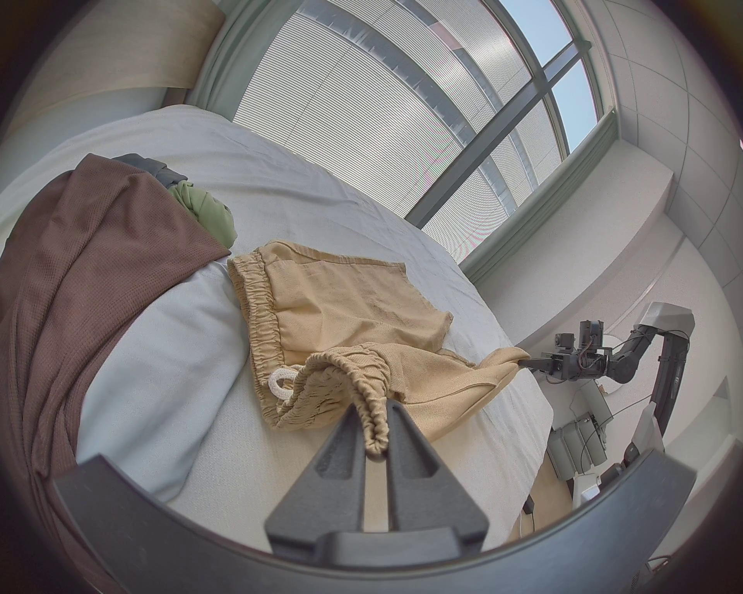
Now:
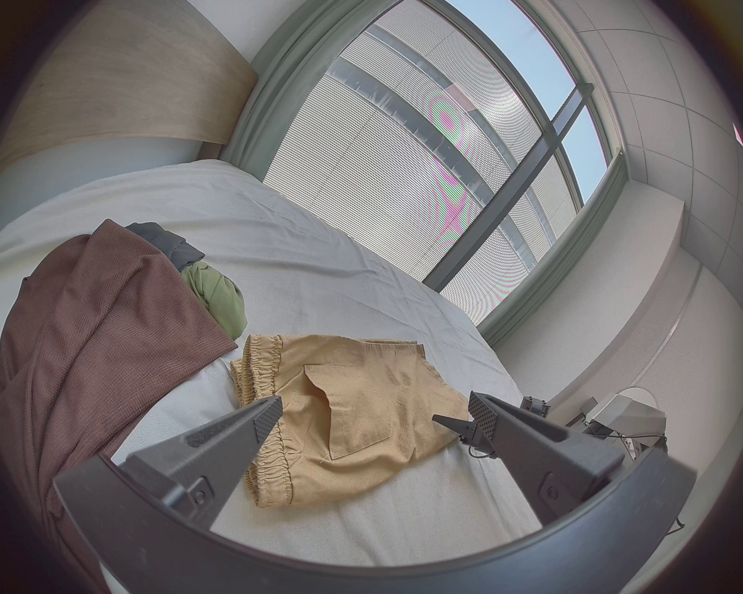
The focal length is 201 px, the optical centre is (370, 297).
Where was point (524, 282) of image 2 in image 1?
[503, 225]
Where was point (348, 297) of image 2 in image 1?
[333, 223]
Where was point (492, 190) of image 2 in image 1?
[475, 132]
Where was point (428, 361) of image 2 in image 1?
[414, 283]
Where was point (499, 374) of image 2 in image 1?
[479, 305]
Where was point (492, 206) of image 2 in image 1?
[473, 146]
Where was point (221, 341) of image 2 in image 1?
[214, 246]
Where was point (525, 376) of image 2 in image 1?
[502, 315]
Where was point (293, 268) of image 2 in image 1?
[276, 195]
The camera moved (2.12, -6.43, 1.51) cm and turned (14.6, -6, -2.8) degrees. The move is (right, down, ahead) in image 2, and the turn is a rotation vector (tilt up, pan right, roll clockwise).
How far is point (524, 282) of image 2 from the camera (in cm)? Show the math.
Match in image 1: (503, 225)
Lens distortion: too large to triangulate
Estimated depth: about 153.3 cm
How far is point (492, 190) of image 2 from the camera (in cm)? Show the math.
Match in image 1: (475, 132)
Lens distortion: too large to triangulate
Estimated depth: about 122.8 cm
